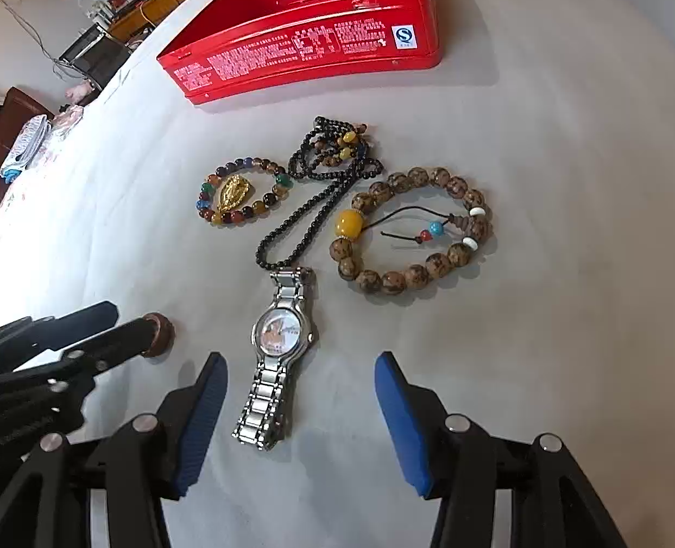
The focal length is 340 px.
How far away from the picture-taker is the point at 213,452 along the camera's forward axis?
147 mm

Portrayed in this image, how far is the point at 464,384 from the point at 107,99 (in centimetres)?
66.0

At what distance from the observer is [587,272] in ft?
0.428

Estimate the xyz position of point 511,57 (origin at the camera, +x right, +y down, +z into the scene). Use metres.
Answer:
(0.144, -0.171, 0.197)

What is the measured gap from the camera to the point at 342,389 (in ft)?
0.474

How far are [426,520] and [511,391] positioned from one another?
6.6 cm

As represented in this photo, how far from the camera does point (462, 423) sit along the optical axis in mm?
78

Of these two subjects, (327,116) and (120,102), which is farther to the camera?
(120,102)

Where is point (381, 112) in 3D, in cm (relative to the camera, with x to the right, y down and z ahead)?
(3.2, -10.9, 20.6)

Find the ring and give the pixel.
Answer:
(159, 335)

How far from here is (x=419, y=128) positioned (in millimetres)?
191

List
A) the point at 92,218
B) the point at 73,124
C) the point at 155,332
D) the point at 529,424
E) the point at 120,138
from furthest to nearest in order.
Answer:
the point at 73,124, the point at 120,138, the point at 92,218, the point at 155,332, the point at 529,424

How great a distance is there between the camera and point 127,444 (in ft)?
0.202

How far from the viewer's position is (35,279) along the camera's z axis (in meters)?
0.277

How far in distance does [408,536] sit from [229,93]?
1.159ft

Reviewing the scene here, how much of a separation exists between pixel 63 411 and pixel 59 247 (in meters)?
0.297

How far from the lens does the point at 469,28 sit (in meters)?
0.224

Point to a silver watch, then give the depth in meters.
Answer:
(279,346), 0.155 meters
